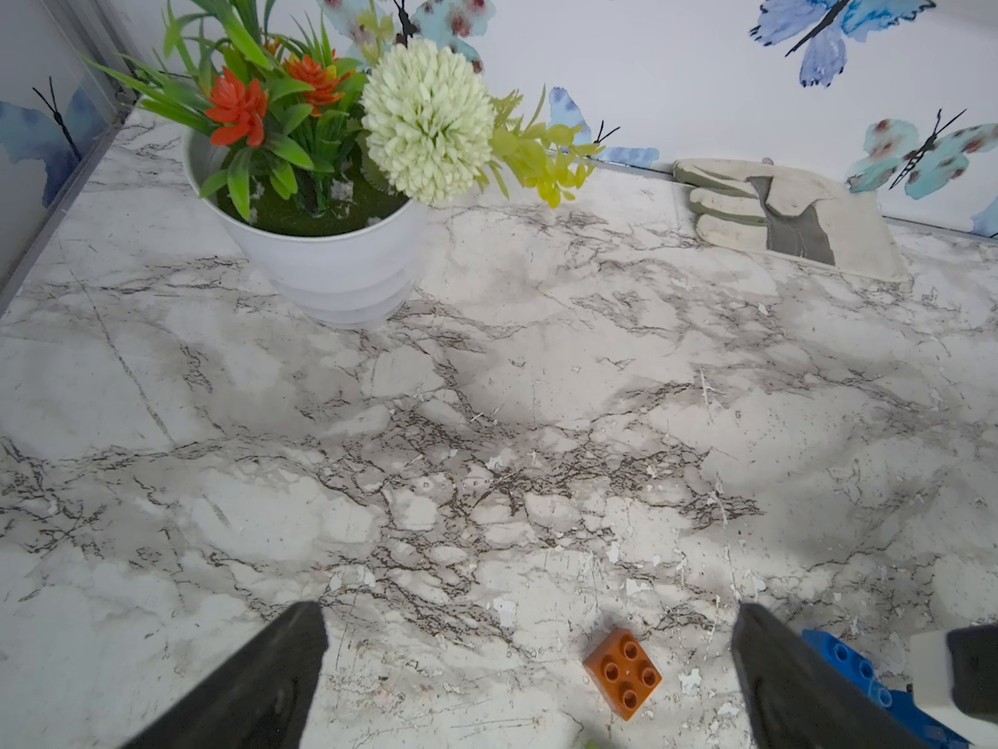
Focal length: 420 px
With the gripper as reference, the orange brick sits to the right.
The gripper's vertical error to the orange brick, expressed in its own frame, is 16 cm down.
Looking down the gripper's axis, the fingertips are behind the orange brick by 8 cm.
